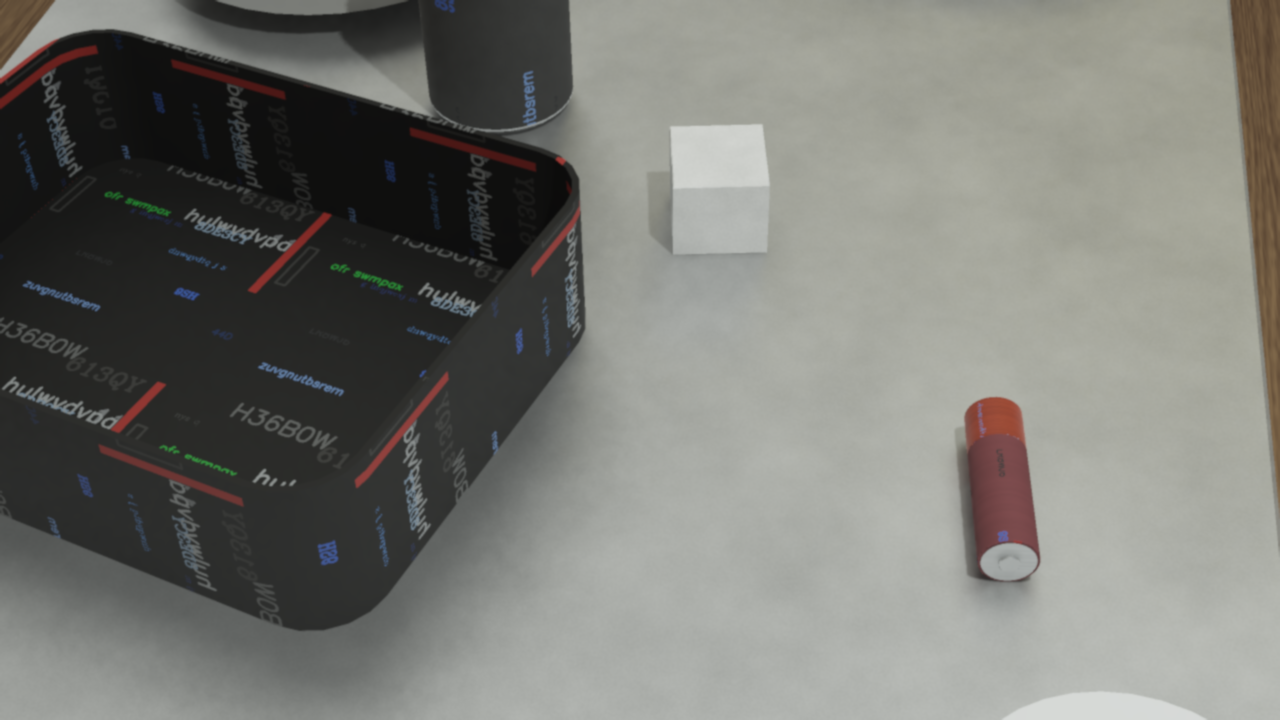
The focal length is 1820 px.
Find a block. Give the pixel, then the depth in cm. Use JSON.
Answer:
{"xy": [719, 189], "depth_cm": 73.0}

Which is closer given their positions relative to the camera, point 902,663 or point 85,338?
point 902,663

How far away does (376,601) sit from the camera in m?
0.616

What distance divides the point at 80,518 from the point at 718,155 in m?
0.289

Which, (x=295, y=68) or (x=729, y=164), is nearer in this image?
(x=729, y=164)

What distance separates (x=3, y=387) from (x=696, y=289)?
10.70 inches

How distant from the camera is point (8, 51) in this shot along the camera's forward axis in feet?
6.848

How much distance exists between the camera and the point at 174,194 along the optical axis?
78.3 cm

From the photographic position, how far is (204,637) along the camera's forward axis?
60.8cm

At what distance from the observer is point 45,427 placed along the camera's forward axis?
0.598 metres

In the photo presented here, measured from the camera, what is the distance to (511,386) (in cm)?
66.6

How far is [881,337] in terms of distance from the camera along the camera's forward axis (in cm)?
71.3

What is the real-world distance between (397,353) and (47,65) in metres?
0.199

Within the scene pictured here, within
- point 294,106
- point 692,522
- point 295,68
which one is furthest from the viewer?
point 295,68

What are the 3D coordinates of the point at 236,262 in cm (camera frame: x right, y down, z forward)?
(-16.6, -4.0, 74.8)

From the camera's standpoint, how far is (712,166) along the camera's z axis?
0.739 metres

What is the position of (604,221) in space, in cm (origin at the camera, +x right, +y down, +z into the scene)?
(-1.5, -5.9, 77.0)

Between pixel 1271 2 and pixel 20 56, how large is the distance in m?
1.647
